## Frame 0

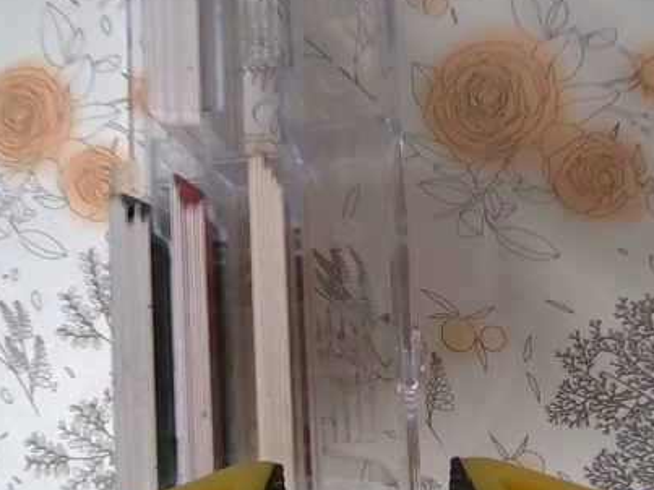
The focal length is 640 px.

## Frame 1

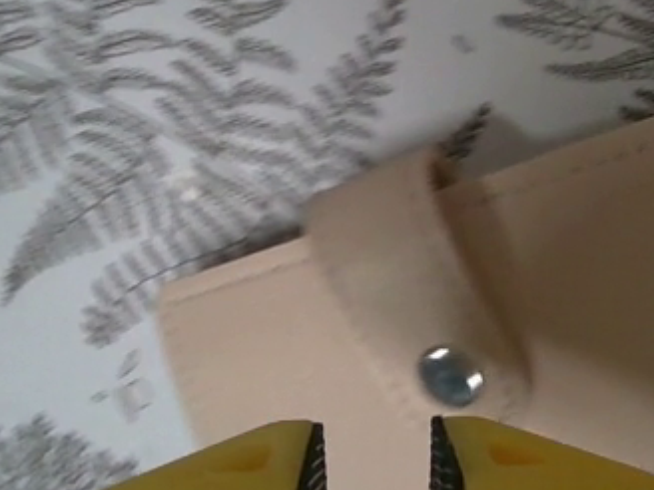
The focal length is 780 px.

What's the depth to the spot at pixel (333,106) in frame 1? 127 mm
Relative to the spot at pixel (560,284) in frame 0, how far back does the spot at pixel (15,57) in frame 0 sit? 48 mm
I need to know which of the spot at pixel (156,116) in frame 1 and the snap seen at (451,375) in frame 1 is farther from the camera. the spot at pixel (156,116) in frame 1
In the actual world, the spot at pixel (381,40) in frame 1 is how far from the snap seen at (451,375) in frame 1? 52 mm
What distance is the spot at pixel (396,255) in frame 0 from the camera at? 210 mm
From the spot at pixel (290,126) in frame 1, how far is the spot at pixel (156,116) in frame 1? 27 mm
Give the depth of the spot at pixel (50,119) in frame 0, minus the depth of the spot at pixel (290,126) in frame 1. 110 mm
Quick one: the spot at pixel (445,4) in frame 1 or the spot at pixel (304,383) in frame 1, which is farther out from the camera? the spot at pixel (304,383) in frame 1
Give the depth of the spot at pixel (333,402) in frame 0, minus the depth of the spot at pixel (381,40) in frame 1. 92 mm
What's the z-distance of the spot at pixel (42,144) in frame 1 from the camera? 153 mm
